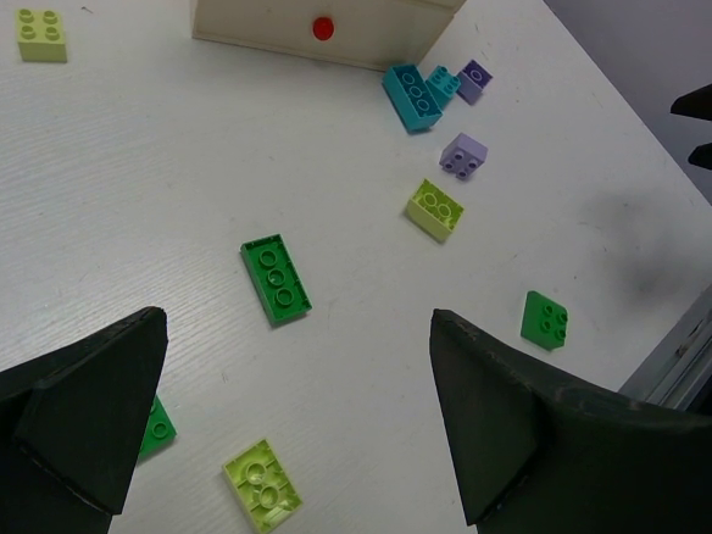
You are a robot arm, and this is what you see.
How far apart sideways are the gripper tips and the dark green brick at 266,255, and in what direction? In cm, please. 3.1 cm to the left.
left or right of the gripper, the lime brick at 266,493? Left.
Is the red knob to the gripper's left or to its right? Right.
Relative to the hand, does the lilac brick at 463,156 fall on the left or right? Right.
Checking: how far is the dark green brick at 266,255 from my camera right now? In cm, please. 36.6 cm.
